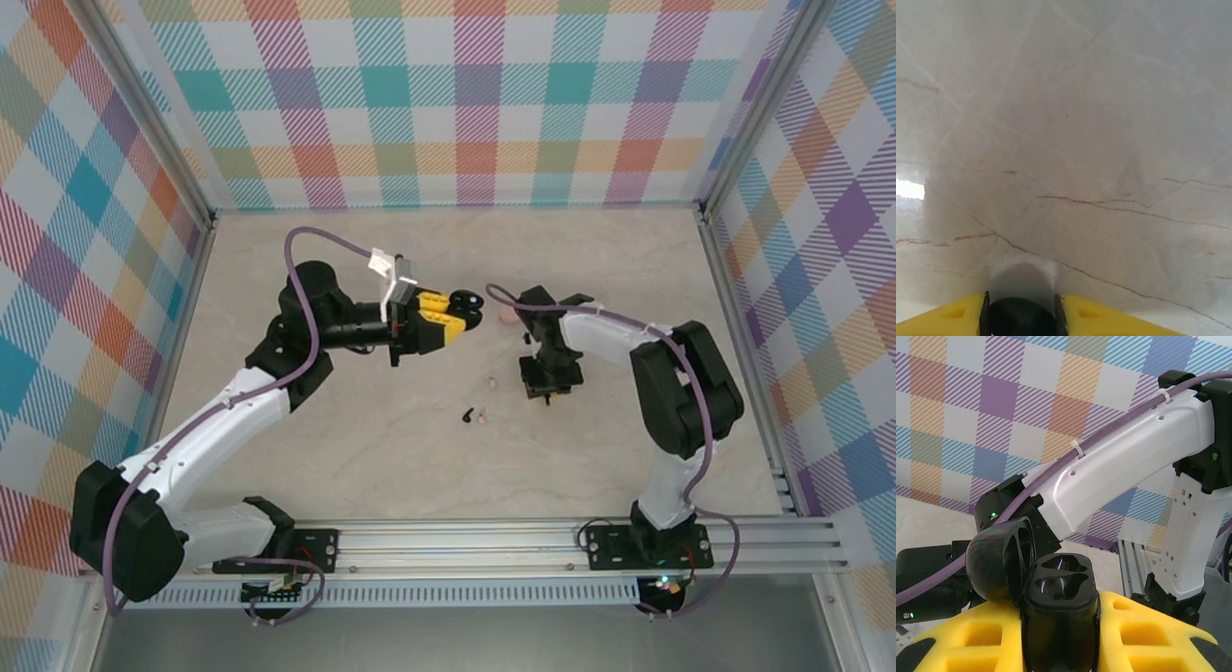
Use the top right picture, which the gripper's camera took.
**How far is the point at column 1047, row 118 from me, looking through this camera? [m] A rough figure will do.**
0.07 meters

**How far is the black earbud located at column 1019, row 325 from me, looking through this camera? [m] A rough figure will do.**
0.08 meters

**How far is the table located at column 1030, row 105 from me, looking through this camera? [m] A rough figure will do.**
0.07 meters

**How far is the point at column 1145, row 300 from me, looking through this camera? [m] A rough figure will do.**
0.09 meters

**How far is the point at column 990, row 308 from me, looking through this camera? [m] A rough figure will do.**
0.09 meters

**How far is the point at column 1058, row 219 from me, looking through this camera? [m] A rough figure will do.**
0.08 meters

